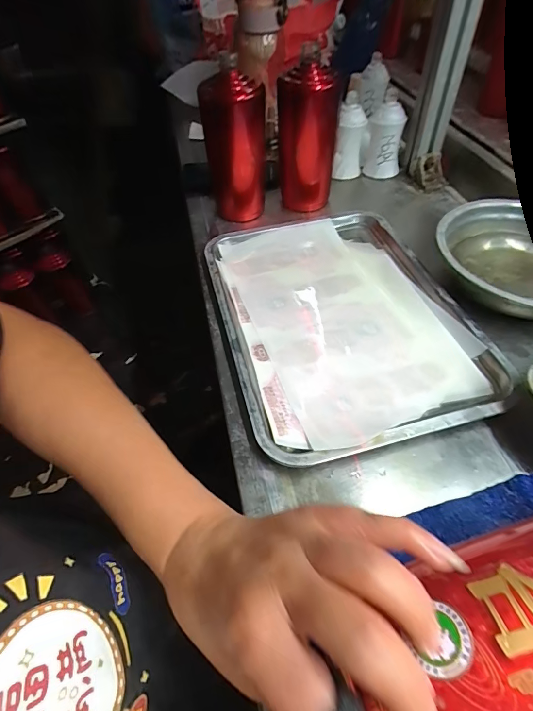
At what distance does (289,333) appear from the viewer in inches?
16.30

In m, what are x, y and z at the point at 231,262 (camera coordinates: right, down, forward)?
(-0.046, -0.124, 0.499)

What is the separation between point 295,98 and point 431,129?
0.26m

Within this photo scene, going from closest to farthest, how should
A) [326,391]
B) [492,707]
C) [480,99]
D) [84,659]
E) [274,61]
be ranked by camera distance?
[492,707], [84,659], [326,391], [274,61], [480,99]

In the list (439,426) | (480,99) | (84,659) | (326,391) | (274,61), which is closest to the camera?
(84,659)

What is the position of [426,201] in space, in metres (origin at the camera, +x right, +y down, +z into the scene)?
(0.258, -0.248, 0.602)

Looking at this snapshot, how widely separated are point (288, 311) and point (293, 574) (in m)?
0.31

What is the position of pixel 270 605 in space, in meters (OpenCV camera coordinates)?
(0.001, 0.102, 0.152)

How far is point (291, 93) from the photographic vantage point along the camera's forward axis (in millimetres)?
487

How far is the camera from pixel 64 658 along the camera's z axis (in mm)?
172

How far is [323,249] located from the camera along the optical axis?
0.51 metres

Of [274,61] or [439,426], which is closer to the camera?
[439,426]

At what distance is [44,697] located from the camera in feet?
0.53

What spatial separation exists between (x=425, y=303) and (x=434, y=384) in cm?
11.7

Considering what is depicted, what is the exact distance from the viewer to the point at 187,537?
0.21 metres

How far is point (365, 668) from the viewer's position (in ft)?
0.42

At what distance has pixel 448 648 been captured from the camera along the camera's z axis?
0.16m

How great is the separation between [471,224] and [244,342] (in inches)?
13.53

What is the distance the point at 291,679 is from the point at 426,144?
2.351 feet

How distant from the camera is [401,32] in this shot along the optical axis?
98.1 centimetres

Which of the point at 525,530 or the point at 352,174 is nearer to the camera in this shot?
the point at 525,530

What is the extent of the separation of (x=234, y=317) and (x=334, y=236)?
8.29 inches
